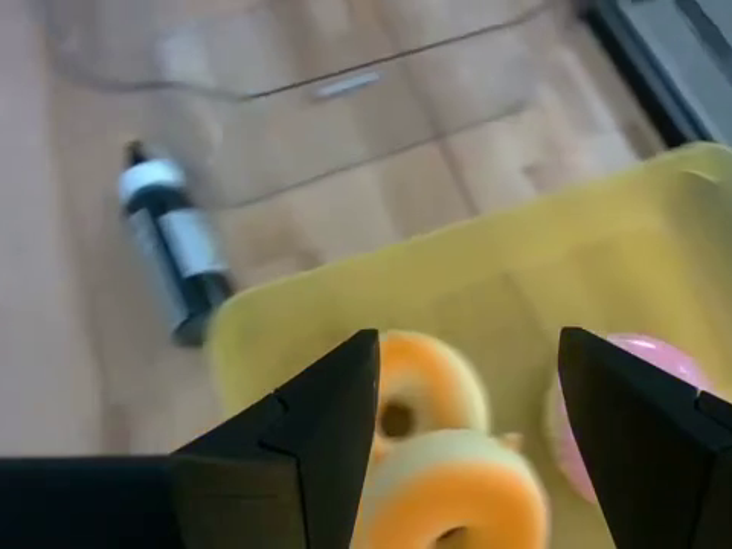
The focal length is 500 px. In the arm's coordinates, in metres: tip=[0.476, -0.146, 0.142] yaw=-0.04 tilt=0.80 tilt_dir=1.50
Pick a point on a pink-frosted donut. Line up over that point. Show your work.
Pink-frosted donut: pixel (569, 465)
Spot straight below the gripper: (450, 428)
Offset right in the image ≈ 0.058 m
Offset up in the image ≈ -0.014 m
Image right, in the arm's axes = (cos(yaw), sin(yaw)) = (cos(-0.04), sin(-0.04)) = (0.999, -0.040)
Image up, in the arm's axes = (-sin(yaw), cos(yaw)) = (0.040, 0.999)
Move = offset right × image right + offset up × image up = 0.058 × (0.999, -0.040) + (-0.014) × (0.040, 0.999) = (0.057, -0.016) m
New position = tip + move = (0.476, -0.146) + (0.057, -0.016) = (0.533, -0.162) m
Distance to move = √(0.057² + (-0.016)²) = 0.059 m
Already lined up (within 0.02 m)? 0.059 ≥ 0.02, so no
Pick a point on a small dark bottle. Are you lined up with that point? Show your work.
Small dark bottle: pixel (166, 221)
Spot straight below the gripper: (450, 428)
Offset right in the image ≈ -0.137 m
Offset up in the image ≈ 0.093 m
Image right, in the arm's axes = (cos(yaw), sin(yaw)) = (cos(-0.04), sin(-0.04)) = (0.999, -0.040)
Image up, in the arm's axes = (-sin(yaw), cos(yaw)) = (0.040, 0.999)
Move = offset right × image right + offset up × image up = -0.137 × (0.999, -0.040) + 0.093 × (0.040, 0.999) = (-0.133, 0.098) m
New position = tip + move = (0.476, -0.146) + (-0.133, 0.098) = (0.343, -0.048) m
Distance to move = √((-0.133)² + 0.098²) = 0.165 m
Lined up (within 0.02 m)? 0.165 ≥ 0.02, so no
